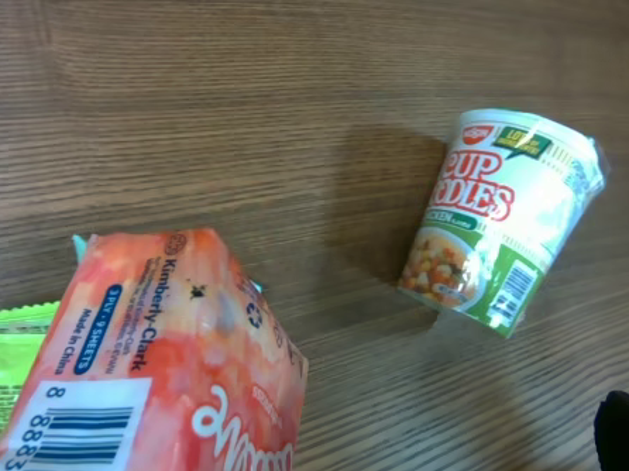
**Question:** Which side of the orange packet @ 154,420, left or right from the camera's view, can a gripper come in from sideways with no risk of bumping the barcode @ 505,308?
**Answer:** left

**Question:** Were the orange packet @ 154,420 and the barcode @ 505,308 swapped, would the camera then see the orange packet @ 154,420 to the left or right of the barcode @ 505,308?
**Answer:** right

